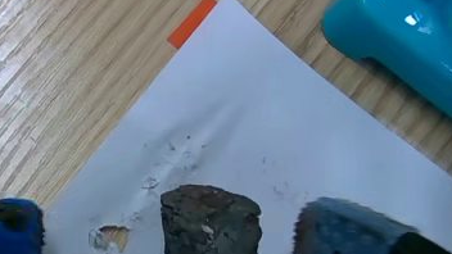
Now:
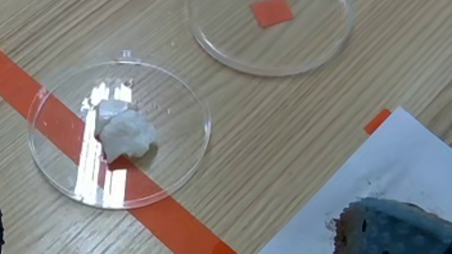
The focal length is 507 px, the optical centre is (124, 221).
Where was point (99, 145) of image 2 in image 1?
out of view
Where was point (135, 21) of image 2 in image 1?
out of view
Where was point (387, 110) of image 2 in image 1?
[210, 0]
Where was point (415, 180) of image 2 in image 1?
[253, 135]
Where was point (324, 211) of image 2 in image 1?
[90, 211]
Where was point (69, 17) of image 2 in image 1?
out of view
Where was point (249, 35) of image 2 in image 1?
out of view
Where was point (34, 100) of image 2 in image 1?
out of view
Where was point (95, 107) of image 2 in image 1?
out of view
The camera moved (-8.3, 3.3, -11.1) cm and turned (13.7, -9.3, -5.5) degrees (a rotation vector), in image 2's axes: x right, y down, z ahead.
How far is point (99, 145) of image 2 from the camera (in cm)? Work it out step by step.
In image 1: out of view, so can't triangulate
Depth by eye ≈ 25.7 cm
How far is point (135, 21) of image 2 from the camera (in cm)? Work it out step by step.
In image 1: out of view, so can't triangulate
Depth by eye ≈ 29.1 cm
